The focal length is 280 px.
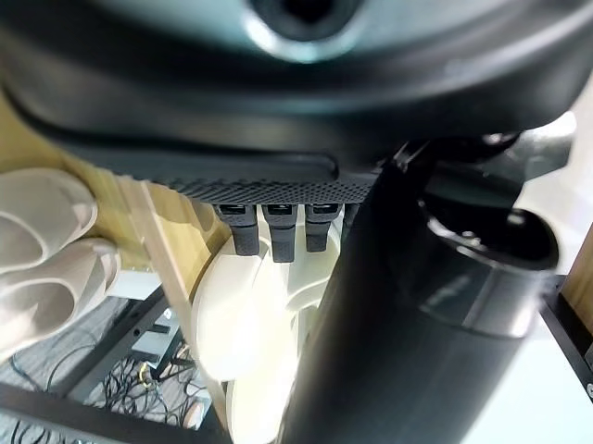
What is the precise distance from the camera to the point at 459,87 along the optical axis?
46mm

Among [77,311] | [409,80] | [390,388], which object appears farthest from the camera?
[77,311]

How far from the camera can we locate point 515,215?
6.0cm

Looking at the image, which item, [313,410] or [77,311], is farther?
[77,311]

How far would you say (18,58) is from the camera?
0.139 ft

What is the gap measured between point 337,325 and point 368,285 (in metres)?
0.01

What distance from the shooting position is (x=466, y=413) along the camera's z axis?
0.07 meters

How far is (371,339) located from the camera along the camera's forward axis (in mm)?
65

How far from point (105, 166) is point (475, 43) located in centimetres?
7.4

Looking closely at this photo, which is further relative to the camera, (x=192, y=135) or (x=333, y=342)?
(x=333, y=342)

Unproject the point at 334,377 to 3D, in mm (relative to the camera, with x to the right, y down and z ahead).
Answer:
(6, 38, 73)

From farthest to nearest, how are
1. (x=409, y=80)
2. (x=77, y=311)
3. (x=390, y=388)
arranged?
1. (x=77, y=311)
2. (x=390, y=388)
3. (x=409, y=80)

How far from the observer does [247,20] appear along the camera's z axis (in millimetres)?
40

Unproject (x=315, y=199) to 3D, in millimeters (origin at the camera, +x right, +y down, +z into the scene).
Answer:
(1, -11, 87)

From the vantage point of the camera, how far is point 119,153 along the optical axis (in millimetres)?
57

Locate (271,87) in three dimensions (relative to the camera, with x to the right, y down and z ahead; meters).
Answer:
(-0.007, -0.024, 0.047)

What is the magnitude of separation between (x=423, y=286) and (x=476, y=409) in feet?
0.13

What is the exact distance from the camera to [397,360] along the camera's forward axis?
6.3 centimetres

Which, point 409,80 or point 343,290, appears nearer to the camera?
point 409,80

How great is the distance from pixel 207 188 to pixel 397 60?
0.180 feet

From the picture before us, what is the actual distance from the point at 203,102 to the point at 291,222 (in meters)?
0.09

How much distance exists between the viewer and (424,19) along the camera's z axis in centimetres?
4.1
